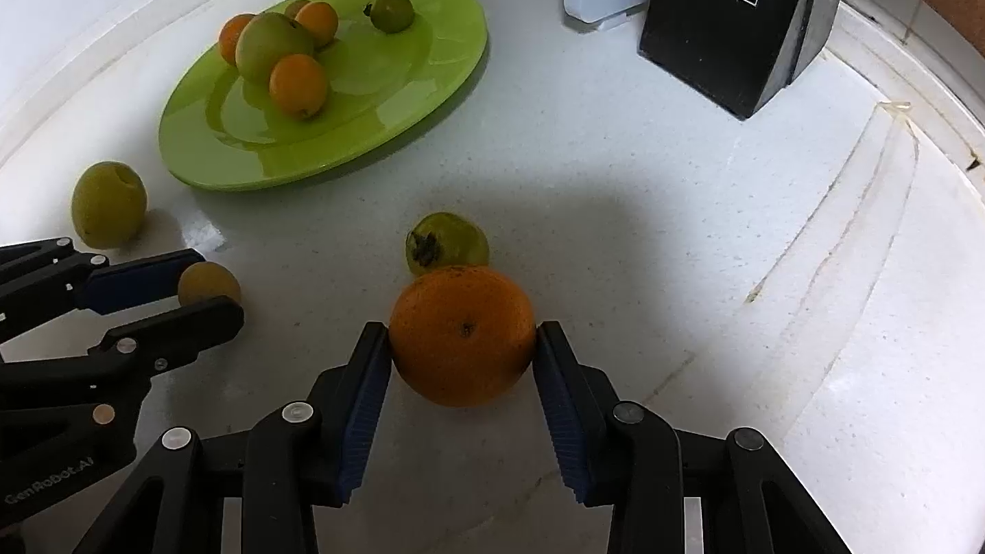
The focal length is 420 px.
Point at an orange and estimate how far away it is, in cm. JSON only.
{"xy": [461, 323], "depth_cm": 10.6}
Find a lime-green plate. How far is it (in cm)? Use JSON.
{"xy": [224, 138], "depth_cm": 21.8}
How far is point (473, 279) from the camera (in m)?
0.115
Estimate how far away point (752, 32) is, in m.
0.157
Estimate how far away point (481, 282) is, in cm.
11.4
